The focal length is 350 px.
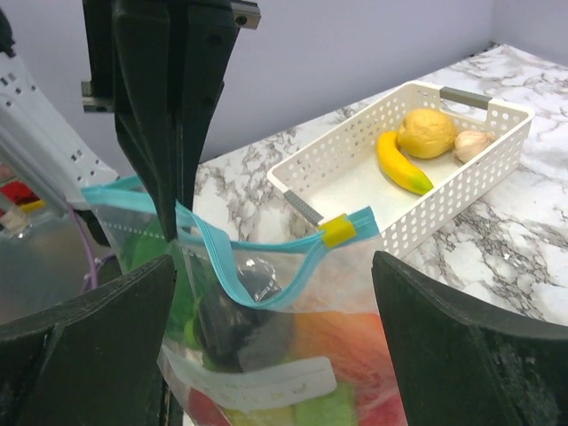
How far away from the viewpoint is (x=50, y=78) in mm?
643

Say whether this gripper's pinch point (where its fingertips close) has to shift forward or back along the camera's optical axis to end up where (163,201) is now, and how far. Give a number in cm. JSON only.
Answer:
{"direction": "forward", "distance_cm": 4.3}

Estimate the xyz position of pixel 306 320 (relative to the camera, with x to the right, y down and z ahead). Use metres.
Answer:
(0.012, 0.063, 0.207)

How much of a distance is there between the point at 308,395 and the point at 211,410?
2.84 inches

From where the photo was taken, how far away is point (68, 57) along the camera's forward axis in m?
0.627

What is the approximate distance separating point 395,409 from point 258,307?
0.164 m

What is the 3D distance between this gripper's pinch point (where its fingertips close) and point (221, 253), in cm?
2.6

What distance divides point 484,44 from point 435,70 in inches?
4.60

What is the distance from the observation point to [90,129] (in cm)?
72.7

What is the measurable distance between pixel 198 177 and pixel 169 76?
572 millimetres

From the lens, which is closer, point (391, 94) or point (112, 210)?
point (112, 210)

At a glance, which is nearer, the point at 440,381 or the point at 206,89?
the point at 440,381

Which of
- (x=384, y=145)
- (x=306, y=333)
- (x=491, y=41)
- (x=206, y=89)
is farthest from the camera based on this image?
(x=491, y=41)

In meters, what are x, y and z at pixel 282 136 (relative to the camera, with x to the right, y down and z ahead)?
(-0.008, -0.165, 0.733)

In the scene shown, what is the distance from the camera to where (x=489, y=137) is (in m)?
0.474

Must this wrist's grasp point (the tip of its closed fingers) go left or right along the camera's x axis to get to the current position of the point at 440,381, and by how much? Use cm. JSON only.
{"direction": "right", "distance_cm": 4.4}

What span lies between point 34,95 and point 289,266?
16.25 inches

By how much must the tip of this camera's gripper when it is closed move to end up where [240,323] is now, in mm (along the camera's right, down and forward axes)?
(-21, 43, 52)

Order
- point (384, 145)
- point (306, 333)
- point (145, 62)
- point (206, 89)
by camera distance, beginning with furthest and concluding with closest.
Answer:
point (384, 145)
point (306, 333)
point (206, 89)
point (145, 62)

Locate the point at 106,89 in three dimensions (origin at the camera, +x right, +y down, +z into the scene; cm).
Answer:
(-10.6, -7.4, 20.3)

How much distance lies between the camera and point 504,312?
82 millimetres

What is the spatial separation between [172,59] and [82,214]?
0.402 metres

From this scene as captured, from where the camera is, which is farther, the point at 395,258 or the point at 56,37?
the point at 56,37

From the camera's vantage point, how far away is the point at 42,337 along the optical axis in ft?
0.229

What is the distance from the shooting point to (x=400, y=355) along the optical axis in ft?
0.371

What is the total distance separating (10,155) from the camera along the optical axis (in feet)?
2.108

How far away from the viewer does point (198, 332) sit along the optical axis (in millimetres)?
211
